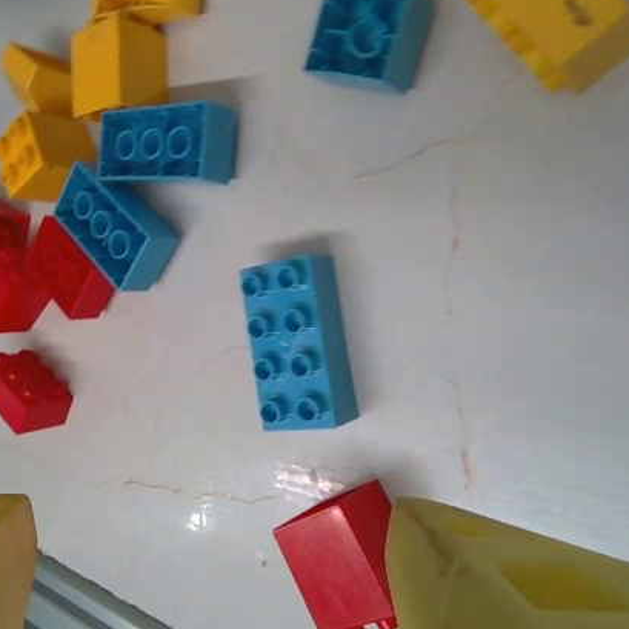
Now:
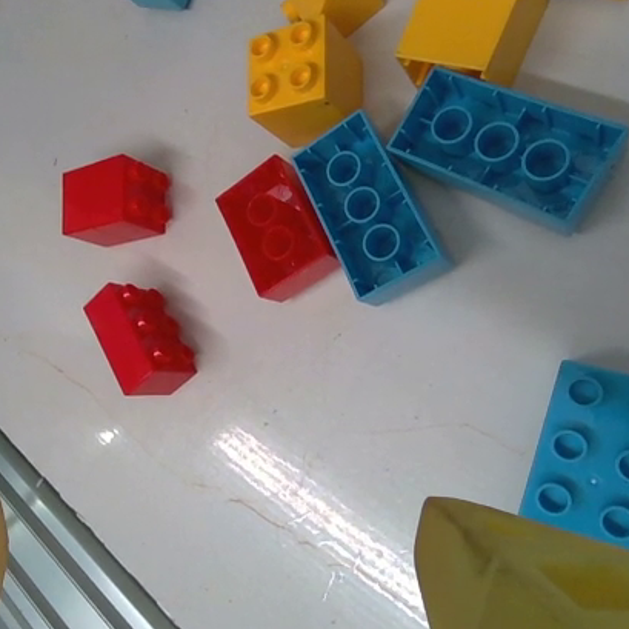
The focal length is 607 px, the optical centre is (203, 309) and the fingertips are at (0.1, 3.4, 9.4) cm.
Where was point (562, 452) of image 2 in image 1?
[254, 333]
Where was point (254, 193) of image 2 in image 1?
[43, 248]
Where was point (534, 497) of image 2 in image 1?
[255, 374]
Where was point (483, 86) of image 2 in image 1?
[130, 111]
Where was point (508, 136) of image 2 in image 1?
[157, 136]
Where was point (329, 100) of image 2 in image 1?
[51, 163]
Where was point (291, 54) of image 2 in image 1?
[17, 145]
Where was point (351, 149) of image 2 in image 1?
[83, 189]
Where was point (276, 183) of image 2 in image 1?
[52, 235]
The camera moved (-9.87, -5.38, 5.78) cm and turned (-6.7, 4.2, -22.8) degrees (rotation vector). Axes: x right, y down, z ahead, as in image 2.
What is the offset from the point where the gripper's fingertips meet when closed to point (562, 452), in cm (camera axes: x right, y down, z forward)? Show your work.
Same point in image 1: (254, 333)
Lens distortion: small
Without the rotation = (254, 333) rotated by (6.7, -4.2, 22.8) degrees = (211, 273)
Disparity in x = 211 - 562 = -351 px
Pixels from centre = 211 - 203 = 8 px
Depth = (focal length * move right - pixels from centre * move ahead) / disparity = (607 * (-9.87) - 8 * 5.78) / (-351) = (-5991.09 - 46.24) / (-351) = -6037.33 / (-351) = 17.2 cm
Right of the camera = (x - centre x) * depth / focal length = (562 - 203) * 17.2 / 607 = 10.2 cm
Down from the camera = (y - centre y) * depth / focal length = (452 - 309) * 17.2 / 607 = 4.1 cm
From the fingertips = (right, down, depth) - fingertips = (10.2, 4.1, 17.2) - (0.1, 3.4, 9.4) = (10.1, 0.7, 7.8) cm
Would the fingertips close on that exact spot? no
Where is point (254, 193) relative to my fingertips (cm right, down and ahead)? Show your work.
Same point in image 1: (43, 248)
Lens distortion: small
Without the rotation = (43, 248) rotated by (6.7, -4.2, 22.8) degrees = (43, 105)
Disparity in x = 43 - 254 = -211 px
Pixels from centre = 43 - 203 = -160 px
Depth = (focal length * move right - pixels from centre * move ahead) / disparity = (607 * (-9.87) - (-160) * 5.78) / (-211) = (-5991.09 - (-924.8)) / (-211) = -5066.29 / (-211) = 24.0 cm
Right of the camera = (x - centre x) * depth / focal length = (254 - 203) * 24.0 / 607 = 2.0 cm
Down from the camera = (y - centre y) * depth / focal length = (193 - 309) * 24.0 / 607 = -4.6 cm
From the fingertips = (right, down, depth) - fingertips = (2.0, -4.6, 24.0) - (0.1, 3.4, 9.4) = (1.9, -8.0, 14.6) cm
Would the fingertips close on that exact spot? no
